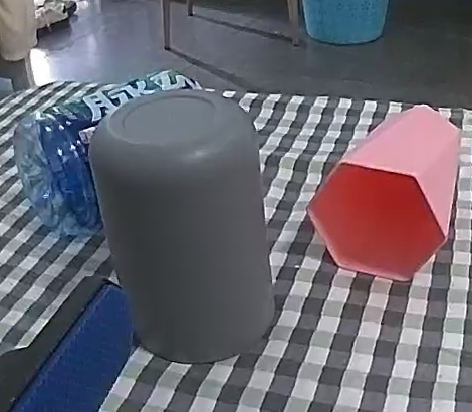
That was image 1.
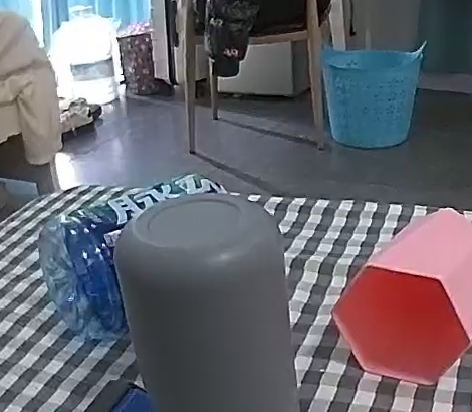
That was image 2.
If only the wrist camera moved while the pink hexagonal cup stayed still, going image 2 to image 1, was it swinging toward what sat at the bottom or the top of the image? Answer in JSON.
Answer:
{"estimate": "the bottom"}
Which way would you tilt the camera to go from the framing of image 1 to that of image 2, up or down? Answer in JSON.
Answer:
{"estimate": "up"}
